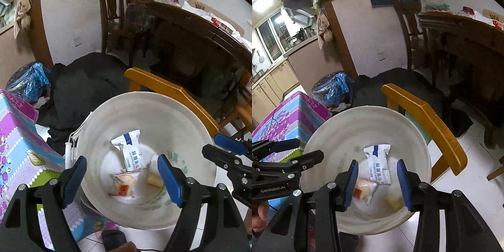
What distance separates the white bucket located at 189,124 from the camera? 23.4 cm
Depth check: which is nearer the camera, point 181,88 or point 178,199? point 178,199
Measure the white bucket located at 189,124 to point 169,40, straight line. 55.0 cm
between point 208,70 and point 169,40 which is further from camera point 208,70
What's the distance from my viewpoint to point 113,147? 36.3 cm
